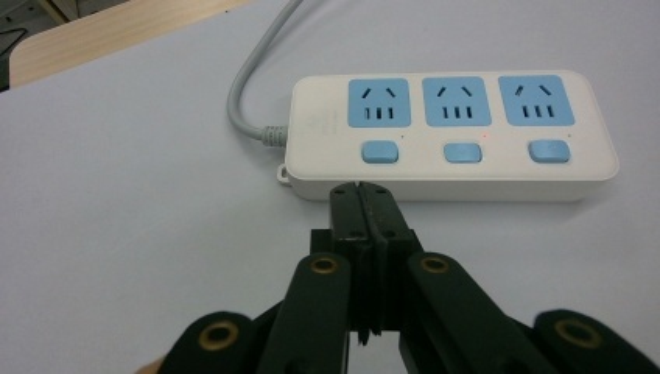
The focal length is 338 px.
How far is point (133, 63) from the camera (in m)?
0.261
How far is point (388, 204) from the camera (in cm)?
9.7
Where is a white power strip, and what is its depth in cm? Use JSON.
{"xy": [452, 134], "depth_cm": 17.6}
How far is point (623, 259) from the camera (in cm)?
17.0
